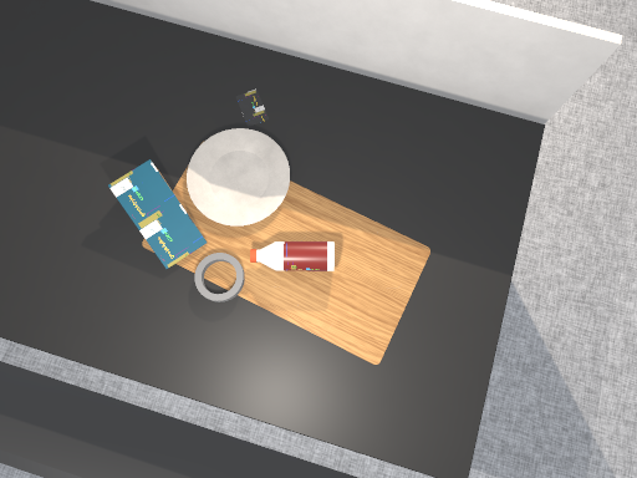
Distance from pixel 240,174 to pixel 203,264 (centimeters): 22.6
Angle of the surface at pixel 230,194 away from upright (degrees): 90
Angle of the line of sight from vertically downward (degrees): 13
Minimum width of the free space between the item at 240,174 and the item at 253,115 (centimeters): 2.1
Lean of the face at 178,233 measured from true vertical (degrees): 72
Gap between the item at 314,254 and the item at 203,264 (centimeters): 2.3
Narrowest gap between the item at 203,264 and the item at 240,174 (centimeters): 6.5
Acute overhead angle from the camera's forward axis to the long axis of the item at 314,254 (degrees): 89
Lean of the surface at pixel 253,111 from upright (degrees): 90
